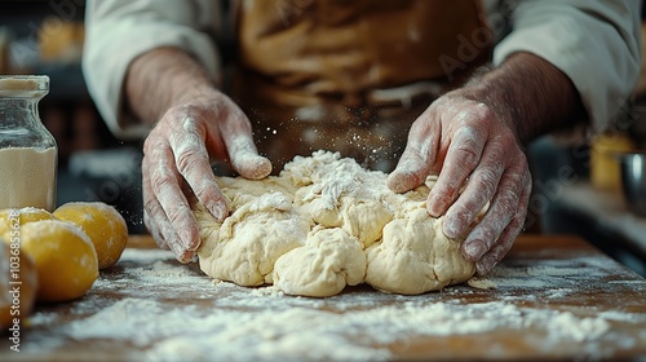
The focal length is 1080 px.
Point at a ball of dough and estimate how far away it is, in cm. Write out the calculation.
Pixel: (330, 232)
Edge pixels: (198, 221), (459, 244)
Size in pixels = √((459 − 198)² + (244 − 221)²) = 262 px
Physical size ≈ 26.0 cm
Depth = focal length × physical size / size in pixels = 1080 × 26.0 / 262 = 107.2 cm
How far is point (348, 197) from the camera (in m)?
1.099
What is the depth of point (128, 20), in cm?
142.6
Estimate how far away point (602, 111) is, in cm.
134.6
